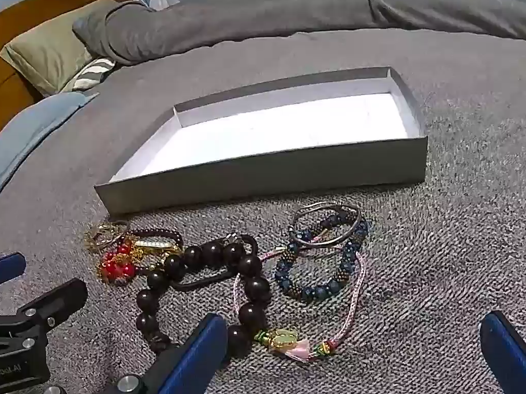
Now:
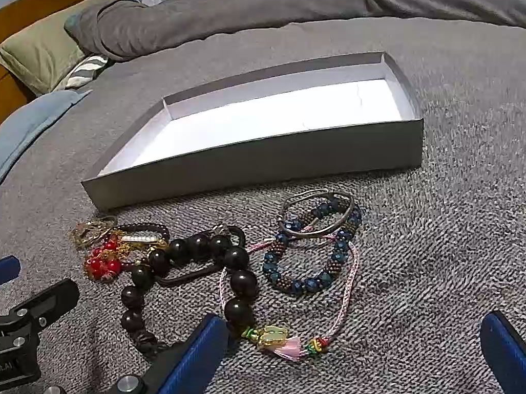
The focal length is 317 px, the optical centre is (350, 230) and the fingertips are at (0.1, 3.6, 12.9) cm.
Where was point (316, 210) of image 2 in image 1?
[325, 222]
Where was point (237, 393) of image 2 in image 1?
[248, 392]
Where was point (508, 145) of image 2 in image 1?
[508, 160]
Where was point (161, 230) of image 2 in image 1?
[174, 236]
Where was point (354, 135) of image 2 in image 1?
[361, 151]
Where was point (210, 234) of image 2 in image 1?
[224, 242]
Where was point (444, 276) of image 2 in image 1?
[444, 285]
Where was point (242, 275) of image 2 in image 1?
[256, 281]
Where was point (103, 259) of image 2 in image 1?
[117, 262]
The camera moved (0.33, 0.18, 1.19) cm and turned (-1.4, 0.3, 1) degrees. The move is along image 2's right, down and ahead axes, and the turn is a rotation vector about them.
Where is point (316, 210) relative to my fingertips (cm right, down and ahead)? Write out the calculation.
Match in image 1: (325, 222)
Lens distortion: small
With the camera's turn undone = (325, 222) rotated by (1.4, -0.3, -1) degrees = (323, 215)
Parallax in x = 323 − 316 = 7 px, too small to triangulate
Depth ≈ 19.3 cm
Right of the camera = (x − centre x) × depth / focal length = (316 − 350) × 19.3 / 317 = -2.1 cm
Down from the camera = (y − centre y) × depth / focal length = (210 − 230) × 19.3 / 317 = -1.2 cm
From the fingertips = (right, down, depth) − fingertips = (-2.1, -1.2, 19.3) − (0.1, 3.6, 12.9) = (-2.2, -4.8, 6.4) cm
Between the fingers? no
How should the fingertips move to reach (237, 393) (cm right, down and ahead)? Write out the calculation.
Match in image 1: (248, 392)
Lens distortion: too large to triangulate
Depth ≈ 13.5 cm
Right of the camera ≈ -5.6 cm
Down from the camera ≈ 8.1 cm
From the fingertips = (right, down, depth) − fingertips = (-5.6, 8.1, 13.5) − (0.1, 3.6, 12.9) = (-5.7, 4.5, 0.6) cm
Between the fingers? no
